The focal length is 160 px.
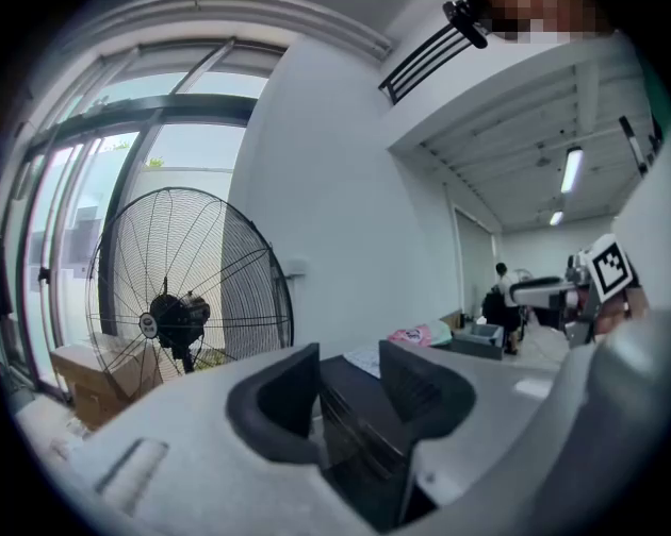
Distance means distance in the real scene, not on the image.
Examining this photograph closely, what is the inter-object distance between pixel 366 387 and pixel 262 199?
0.939m

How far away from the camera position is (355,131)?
3.740ft

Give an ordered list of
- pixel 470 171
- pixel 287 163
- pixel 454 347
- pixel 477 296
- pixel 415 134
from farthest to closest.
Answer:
pixel 477 296 > pixel 470 171 > pixel 415 134 > pixel 287 163 > pixel 454 347

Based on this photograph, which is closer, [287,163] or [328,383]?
[328,383]

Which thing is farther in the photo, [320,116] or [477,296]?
[477,296]

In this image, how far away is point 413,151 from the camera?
1.515 metres

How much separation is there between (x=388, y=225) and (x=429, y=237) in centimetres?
64.7

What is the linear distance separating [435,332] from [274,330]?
765 millimetres

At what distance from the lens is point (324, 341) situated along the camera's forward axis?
873 mm

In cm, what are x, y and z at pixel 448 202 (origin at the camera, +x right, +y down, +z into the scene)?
(162.4, -94.2, 190.6)

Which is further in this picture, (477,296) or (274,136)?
(477,296)

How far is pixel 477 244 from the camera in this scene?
256.0 cm

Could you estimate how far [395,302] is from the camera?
117.4 cm

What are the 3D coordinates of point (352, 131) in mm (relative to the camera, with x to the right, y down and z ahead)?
(132, -1181, 1124)

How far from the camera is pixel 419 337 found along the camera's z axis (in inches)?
25.46

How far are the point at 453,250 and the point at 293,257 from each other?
2.025m

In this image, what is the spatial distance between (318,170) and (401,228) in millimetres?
805

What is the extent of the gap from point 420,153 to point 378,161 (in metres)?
0.863

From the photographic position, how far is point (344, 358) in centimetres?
61.3

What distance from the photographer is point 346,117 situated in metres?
1.113

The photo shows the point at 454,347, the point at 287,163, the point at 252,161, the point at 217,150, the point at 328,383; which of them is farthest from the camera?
the point at 217,150

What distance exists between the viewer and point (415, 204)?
4.738ft

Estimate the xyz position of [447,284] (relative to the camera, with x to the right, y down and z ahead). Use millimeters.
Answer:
(1323, 202, 1652)
